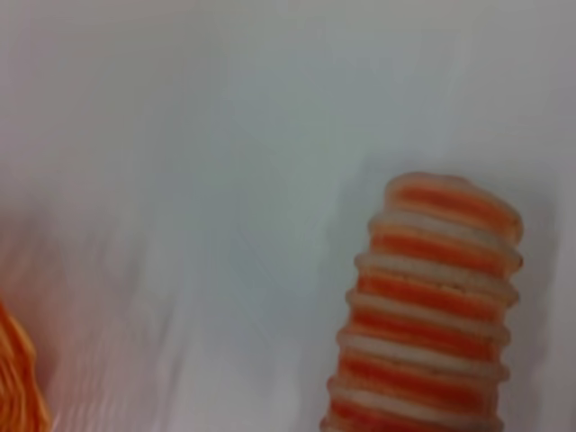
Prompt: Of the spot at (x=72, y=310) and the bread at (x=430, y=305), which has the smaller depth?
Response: It's the bread at (x=430, y=305).

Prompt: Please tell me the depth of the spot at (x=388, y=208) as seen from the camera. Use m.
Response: Roughly 0.219 metres from the viewpoint.

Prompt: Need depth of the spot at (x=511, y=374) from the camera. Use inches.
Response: Depth: 8.5 inches.

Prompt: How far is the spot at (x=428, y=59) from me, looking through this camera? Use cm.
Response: 25.4 centimetres from the camera.

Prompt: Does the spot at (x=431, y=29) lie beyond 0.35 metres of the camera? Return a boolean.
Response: false

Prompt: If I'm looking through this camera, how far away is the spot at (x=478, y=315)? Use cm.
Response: Looks like 19.5 centimetres.

